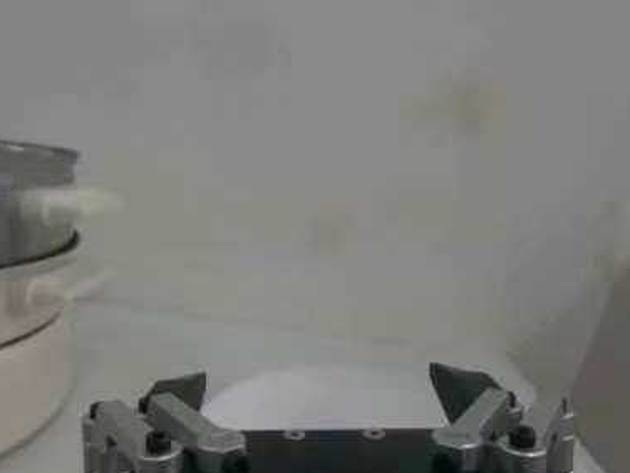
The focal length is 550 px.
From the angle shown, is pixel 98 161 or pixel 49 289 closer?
pixel 49 289

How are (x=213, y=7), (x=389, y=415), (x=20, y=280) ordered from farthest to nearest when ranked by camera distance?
1. (x=213, y=7)
2. (x=389, y=415)
3. (x=20, y=280)

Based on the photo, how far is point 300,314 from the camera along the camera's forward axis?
0.75 meters

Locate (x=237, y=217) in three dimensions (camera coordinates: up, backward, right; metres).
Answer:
(0.025, -0.736, -0.104)

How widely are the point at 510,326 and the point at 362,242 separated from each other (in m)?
0.23

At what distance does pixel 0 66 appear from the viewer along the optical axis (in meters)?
0.72

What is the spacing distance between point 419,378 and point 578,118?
1.270 feet

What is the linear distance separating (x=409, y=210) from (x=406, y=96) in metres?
0.14

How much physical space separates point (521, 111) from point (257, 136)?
33.9 cm

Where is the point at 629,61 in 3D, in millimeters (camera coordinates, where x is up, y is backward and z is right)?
(218, -703, 392)

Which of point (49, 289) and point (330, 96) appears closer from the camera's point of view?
point (49, 289)

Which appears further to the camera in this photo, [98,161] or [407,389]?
[98,161]

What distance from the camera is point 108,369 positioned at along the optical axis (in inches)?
22.03

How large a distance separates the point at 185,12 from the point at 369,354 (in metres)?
0.49

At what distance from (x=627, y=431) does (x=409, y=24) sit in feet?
2.06

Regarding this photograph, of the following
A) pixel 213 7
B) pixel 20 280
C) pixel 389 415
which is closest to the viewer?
pixel 20 280

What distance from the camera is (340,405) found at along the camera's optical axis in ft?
1.73

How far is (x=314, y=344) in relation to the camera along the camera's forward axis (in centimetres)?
70.7

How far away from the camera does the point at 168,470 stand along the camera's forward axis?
14.2 centimetres

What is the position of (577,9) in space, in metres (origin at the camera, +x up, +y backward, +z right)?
(0.279, -0.695, 0.323)

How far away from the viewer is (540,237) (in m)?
0.74

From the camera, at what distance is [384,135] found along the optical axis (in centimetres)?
71.9

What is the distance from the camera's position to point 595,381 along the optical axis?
2.515ft
